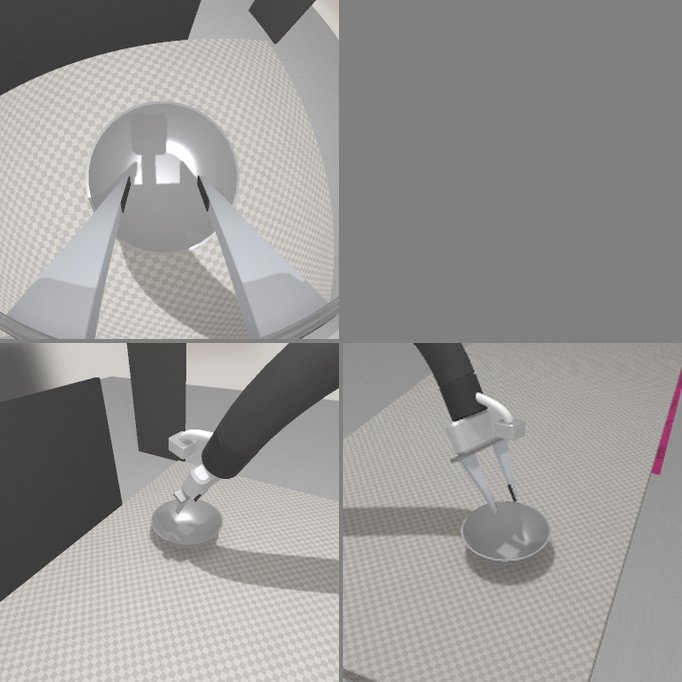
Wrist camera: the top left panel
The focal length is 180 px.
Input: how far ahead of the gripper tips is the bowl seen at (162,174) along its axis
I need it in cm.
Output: The bowl seen at (162,174): 7.4 cm.
